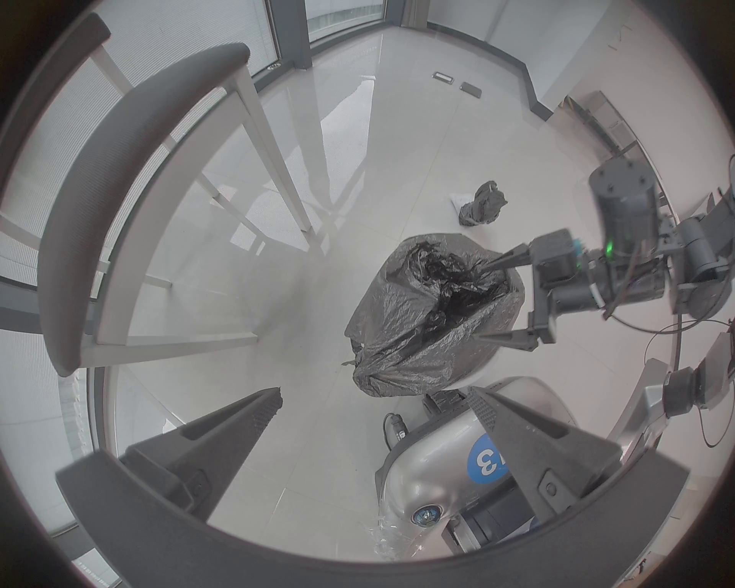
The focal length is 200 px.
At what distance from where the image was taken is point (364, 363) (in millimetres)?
244

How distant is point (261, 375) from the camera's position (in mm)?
457

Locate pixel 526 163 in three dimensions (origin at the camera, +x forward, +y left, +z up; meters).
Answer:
(0.626, -0.716, 0.588)

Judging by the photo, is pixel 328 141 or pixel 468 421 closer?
pixel 468 421

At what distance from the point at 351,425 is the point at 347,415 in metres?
0.032

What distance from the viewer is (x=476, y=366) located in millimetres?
241

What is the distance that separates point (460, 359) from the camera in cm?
23.0

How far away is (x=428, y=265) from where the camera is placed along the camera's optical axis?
0.953ft

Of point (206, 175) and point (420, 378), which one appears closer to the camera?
point (420, 378)

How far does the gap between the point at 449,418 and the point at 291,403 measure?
379 mm

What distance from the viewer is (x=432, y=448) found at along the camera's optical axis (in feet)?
0.810

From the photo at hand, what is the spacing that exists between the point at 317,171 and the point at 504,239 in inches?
25.01

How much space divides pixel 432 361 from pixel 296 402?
0.393 meters

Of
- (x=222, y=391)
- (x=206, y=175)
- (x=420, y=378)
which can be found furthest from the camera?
(x=206, y=175)

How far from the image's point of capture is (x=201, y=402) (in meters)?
0.427

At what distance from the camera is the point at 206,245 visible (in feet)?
1.609

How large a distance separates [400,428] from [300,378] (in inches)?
10.52

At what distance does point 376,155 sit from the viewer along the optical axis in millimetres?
568

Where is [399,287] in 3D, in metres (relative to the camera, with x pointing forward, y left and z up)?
(0.258, -0.043, 0.010)

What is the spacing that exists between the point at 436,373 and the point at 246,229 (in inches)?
23.30

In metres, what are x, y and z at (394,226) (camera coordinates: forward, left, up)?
(0.535, -0.078, 0.191)

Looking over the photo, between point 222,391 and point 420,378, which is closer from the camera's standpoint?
point 420,378

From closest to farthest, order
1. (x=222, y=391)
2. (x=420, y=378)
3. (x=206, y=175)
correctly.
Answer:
(x=420, y=378)
(x=222, y=391)
(x=206, y=175)
